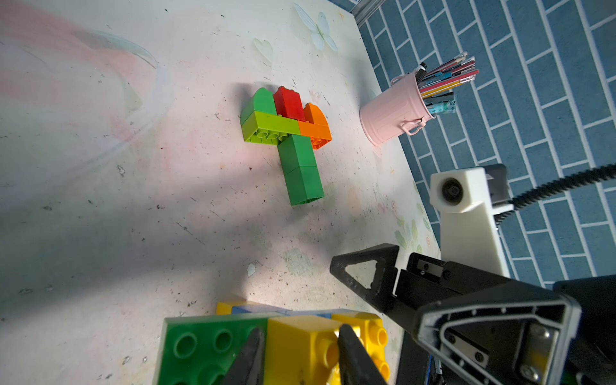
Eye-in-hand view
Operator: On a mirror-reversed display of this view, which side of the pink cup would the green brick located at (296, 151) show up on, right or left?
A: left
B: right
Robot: B: right
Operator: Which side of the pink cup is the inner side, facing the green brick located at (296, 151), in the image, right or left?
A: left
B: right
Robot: A: left
